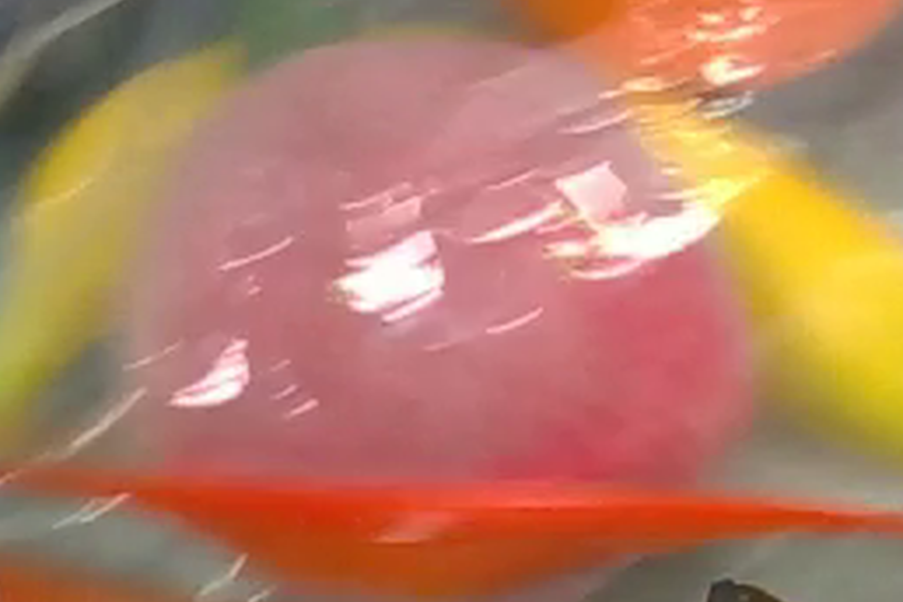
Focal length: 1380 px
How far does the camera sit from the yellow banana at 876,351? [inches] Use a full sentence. The z-distance from the camera to the yellow banana at 876,351 is 8.0 inches.
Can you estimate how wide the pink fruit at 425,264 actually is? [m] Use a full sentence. The pink fruit at 425,264 is approximately 0.085 metres in width.
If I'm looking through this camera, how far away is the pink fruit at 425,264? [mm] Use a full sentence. In camera coordinates, the pink fruit at 425,264 has a depth of 195 millimetres.
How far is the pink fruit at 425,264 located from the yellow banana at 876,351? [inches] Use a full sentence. As the crow flies, the pink fruit at 425,264 to the yellow banana at 876,351 is 2.7 inches.
